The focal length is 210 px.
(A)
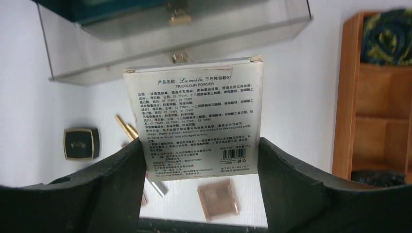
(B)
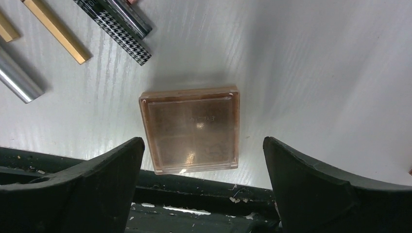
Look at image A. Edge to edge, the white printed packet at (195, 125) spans 0.07 m.
